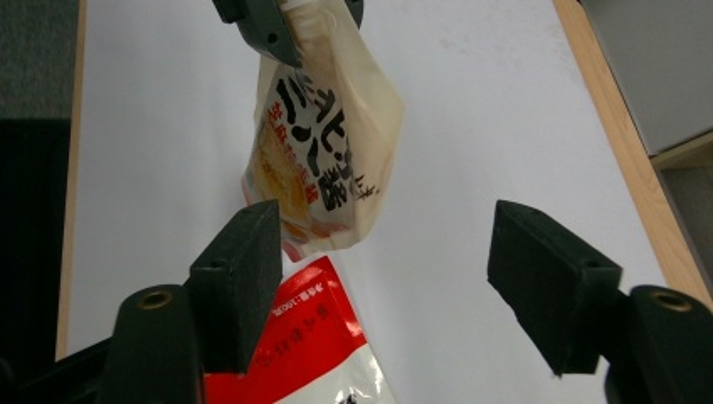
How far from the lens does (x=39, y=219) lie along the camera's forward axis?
0.298 m

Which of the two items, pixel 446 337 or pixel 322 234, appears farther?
pixel 446 337

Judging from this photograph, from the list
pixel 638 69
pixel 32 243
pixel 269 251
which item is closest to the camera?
pixel 269 251

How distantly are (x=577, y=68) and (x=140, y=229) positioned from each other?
48.5 cm

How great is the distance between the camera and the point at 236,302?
0.067m

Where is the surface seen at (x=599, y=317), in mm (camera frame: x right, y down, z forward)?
(47, 22, 70)

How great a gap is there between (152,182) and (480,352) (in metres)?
0.270

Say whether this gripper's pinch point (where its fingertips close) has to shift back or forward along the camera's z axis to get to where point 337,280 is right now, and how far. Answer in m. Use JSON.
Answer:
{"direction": "forward", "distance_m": 0.139}

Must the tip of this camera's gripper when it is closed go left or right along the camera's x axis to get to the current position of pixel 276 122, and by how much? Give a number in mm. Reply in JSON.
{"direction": "left", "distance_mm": 37}

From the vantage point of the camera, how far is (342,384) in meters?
0.231

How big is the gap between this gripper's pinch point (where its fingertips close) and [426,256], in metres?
0.189

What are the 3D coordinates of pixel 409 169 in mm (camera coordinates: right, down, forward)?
(47, -29, 316)

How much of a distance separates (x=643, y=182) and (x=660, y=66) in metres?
1.124

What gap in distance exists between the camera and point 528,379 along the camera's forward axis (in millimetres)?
281

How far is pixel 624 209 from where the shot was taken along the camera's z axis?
374 millimetres

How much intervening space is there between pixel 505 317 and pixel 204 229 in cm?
24.1

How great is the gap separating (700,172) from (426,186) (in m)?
1.693

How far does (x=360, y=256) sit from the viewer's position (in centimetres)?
27.6

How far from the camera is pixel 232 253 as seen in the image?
70 mm

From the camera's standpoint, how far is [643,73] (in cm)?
125.7

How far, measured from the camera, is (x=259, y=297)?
0.261 ft

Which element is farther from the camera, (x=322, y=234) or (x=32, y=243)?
(x=32, y=243)

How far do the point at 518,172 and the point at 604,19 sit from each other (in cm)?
142.8

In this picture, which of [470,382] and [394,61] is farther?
[394,61]

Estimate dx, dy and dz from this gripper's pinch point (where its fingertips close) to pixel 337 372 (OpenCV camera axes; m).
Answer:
(-0.020, 0.100, 0.118)

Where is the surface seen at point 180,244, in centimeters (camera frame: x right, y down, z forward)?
(-11.6, 2.8, 24.3)

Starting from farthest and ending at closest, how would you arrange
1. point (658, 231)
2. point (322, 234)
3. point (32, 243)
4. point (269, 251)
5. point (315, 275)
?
point (658, 231) > point (32, 243) > point (315, 275) > point (322, 234) > point (269, 251)
